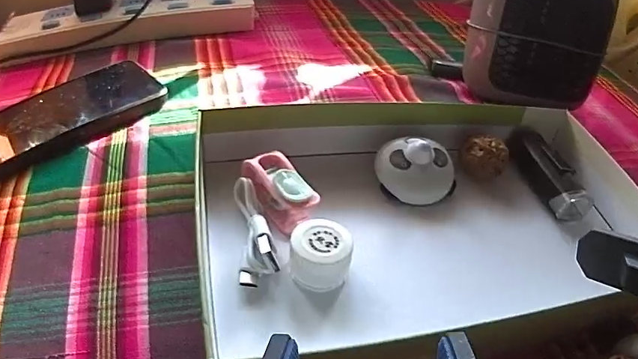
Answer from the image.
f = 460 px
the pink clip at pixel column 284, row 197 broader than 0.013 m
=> yep
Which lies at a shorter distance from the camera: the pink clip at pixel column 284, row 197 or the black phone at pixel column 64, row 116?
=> pink clip
